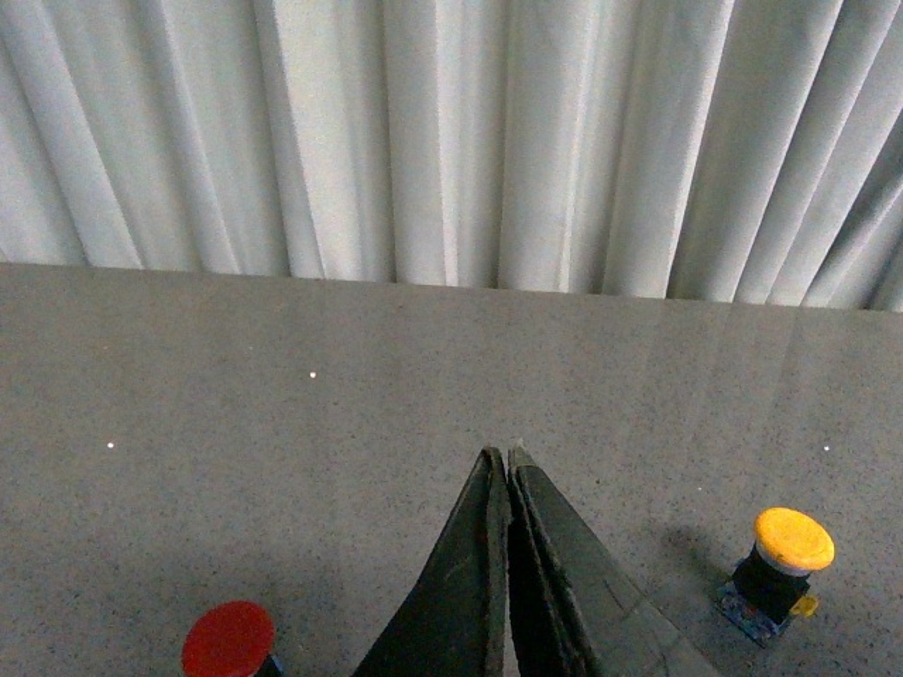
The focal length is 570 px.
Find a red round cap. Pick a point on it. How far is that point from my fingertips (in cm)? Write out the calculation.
Where the fingertips would meet: pixel (500, 465), depth ~ 10.2 cm
Red round cap: pixel (230, 641), depth ~ 22.8 cm
Ahead = object depth - fingertip depth = 22.8 - 10.2 = 12.6 cm
Right of the fingertips ~ -9.9 cm
Down from the fingertips ~ 9.9 cm
Total distance = sqrt(ahead**2 + right**2 + down**2) = sqrt(12.6**2 + (-9.9)**2 + 9.9**2) = 18.8 cm
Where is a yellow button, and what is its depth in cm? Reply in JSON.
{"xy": [775, 573], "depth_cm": 28.8}
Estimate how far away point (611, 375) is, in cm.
55.2
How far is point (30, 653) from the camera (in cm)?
30.7
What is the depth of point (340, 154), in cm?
64.0
